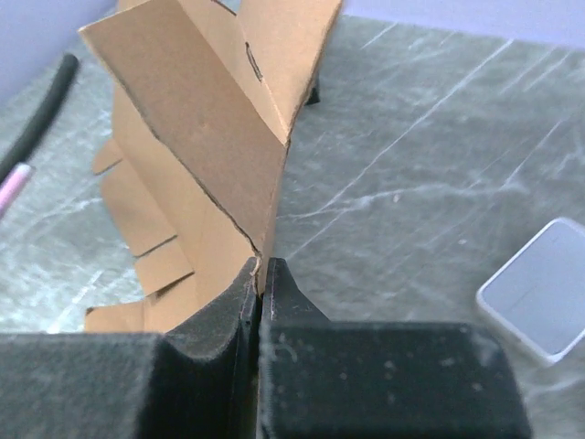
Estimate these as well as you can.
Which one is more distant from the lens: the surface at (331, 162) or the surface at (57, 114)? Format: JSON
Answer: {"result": "surface at (57, 114)"}
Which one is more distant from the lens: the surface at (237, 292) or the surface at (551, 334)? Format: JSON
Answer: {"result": "surface at (551, 334)"}
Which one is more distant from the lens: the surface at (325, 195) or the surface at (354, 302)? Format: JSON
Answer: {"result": "surface at (325, 195)"}
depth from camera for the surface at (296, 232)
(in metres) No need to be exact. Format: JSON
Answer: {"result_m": 0.42}
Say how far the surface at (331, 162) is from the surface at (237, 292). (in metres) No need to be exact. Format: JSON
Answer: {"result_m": 0.36}
